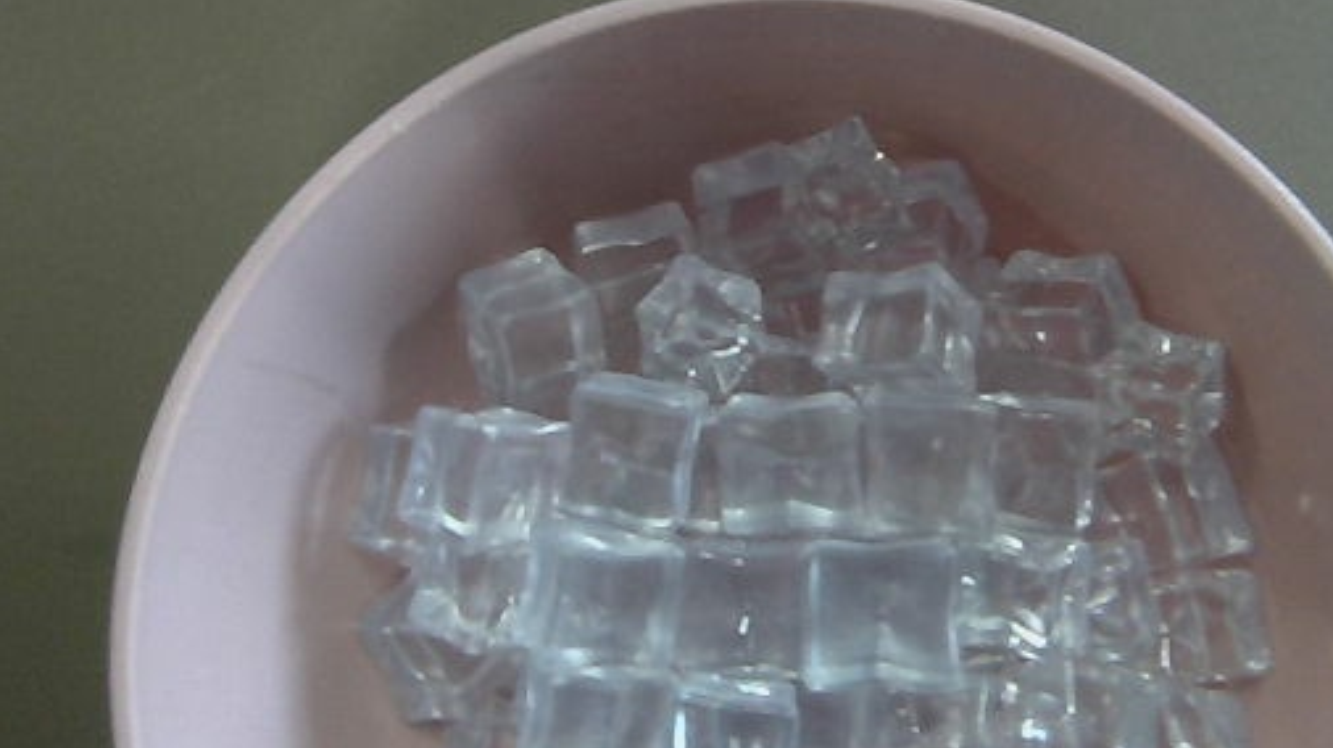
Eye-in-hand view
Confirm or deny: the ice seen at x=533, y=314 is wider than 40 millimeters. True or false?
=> False.
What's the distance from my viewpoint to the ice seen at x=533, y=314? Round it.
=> 23 centimeters.
